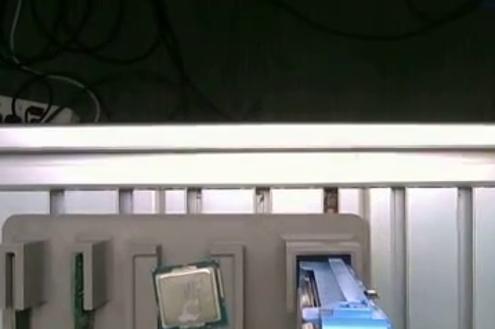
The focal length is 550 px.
Operator: If the square chip stays put, which way does the tray at pixel 51,243 go to reach it, right or left?
Robot: Right.
Operator: Is the square chip too wide for a parallel gripper with a 20 millimetres stroke? Return a boolean.
Robot: True
Operator: In the frame, which way do you look from the tray at pixel 51,243 to find the square chip: down or up?
Robot: Down.
